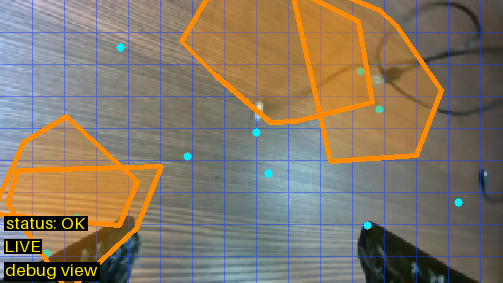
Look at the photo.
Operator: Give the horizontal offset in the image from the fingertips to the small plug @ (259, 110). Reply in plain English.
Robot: Looks like 0.3 inches right.
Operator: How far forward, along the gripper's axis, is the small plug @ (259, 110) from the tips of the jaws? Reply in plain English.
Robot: Around 7.2 inches to go.
